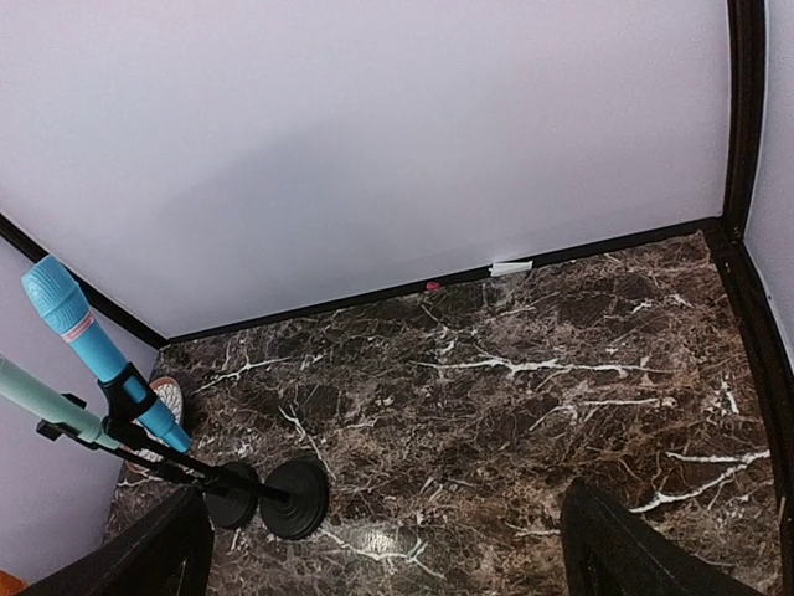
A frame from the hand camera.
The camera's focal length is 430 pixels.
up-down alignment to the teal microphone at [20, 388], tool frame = 0.119 meters down
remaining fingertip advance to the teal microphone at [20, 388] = 0.169 meters
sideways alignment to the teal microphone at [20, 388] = 0.353 meters to the left
